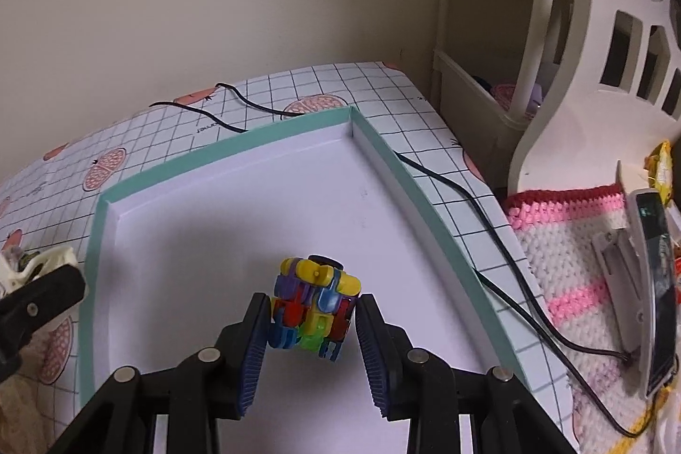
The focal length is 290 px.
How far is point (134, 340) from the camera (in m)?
0.154
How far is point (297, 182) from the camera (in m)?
0.215
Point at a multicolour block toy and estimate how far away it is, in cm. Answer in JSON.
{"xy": [313, 299], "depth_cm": 11.2}
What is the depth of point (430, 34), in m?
0.341
